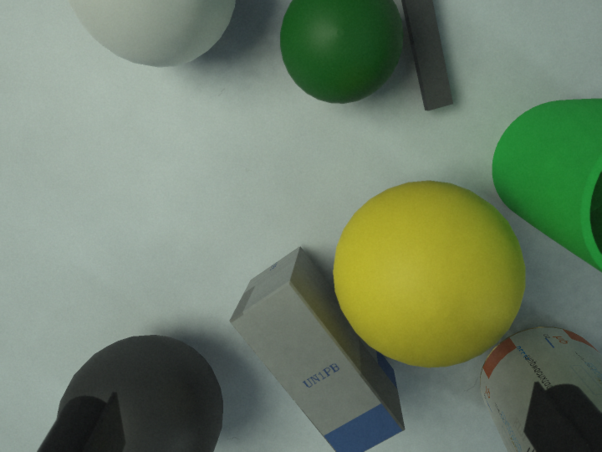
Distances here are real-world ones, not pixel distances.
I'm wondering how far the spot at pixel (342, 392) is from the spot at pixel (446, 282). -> About 6.6 centimeters.
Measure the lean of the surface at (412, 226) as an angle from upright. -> About 40 degrees.
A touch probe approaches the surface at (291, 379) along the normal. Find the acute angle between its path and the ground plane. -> About 90 degrees.
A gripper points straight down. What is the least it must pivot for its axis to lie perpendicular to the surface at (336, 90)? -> About 54 degrees.
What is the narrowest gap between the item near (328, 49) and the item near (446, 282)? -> About 3.3 centimeters.
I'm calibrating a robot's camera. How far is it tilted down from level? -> About 74 degrees.
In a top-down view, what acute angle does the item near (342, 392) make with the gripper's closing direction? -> About 54 degrees.
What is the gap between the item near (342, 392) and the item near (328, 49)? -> About 6.3 centimeters.
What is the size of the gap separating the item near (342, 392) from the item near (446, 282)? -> About 0.7 centimeters.
